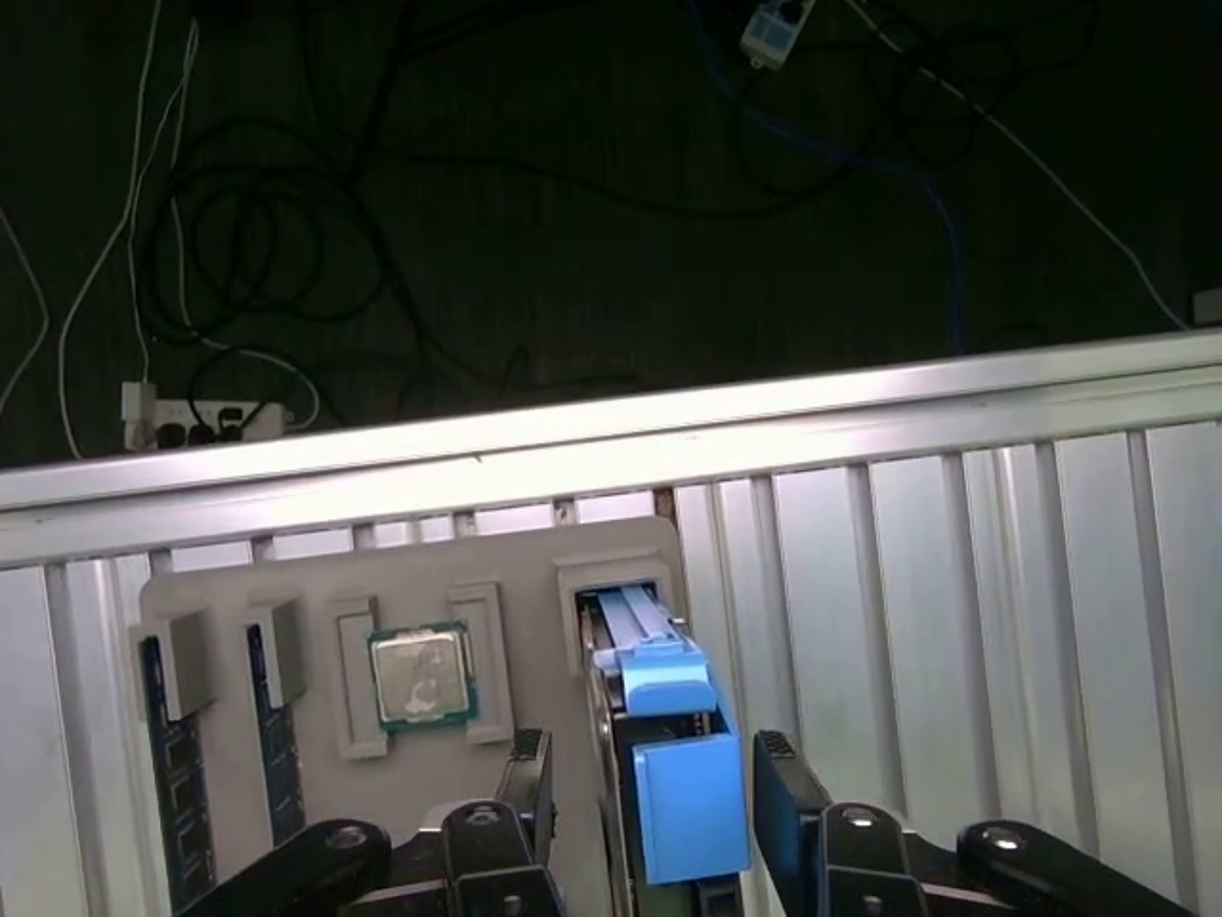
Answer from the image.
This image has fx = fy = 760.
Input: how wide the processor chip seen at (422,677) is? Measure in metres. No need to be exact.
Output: About 0.04 m across.
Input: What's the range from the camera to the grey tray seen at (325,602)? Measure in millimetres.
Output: About 286 mm.
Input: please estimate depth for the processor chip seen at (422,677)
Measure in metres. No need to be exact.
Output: Depth: 0.28 m.
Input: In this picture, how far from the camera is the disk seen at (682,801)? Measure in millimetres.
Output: Approximately 143 mm.
